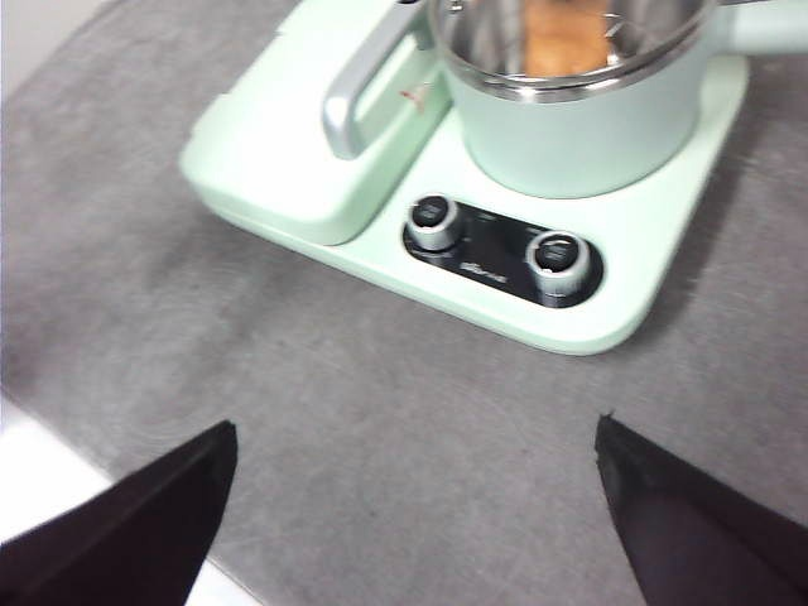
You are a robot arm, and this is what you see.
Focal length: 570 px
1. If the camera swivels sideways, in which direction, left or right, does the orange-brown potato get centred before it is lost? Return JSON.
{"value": "right"}
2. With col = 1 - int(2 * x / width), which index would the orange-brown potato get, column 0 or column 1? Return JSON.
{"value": "column 0"}
